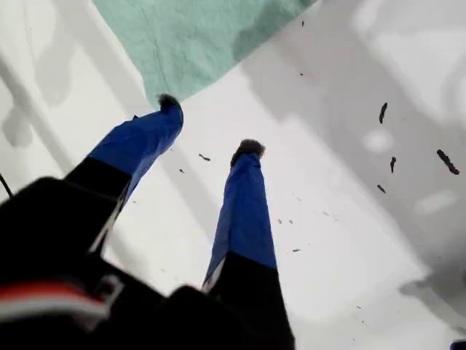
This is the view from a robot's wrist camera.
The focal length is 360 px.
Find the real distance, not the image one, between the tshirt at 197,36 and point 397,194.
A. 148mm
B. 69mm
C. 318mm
A.
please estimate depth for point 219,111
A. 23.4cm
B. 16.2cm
A.
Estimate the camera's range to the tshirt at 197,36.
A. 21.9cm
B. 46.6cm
A.
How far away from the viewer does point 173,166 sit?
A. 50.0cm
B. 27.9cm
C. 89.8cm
B.
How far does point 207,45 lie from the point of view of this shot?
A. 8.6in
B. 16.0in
A.
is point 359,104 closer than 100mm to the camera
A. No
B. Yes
A.
